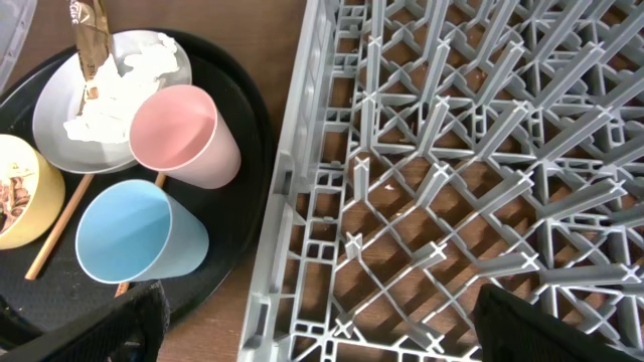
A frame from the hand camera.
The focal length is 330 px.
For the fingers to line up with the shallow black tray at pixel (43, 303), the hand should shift 27 cm to the left.
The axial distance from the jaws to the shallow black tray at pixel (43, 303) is 17 cm.
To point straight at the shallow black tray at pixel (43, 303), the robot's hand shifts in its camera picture down.
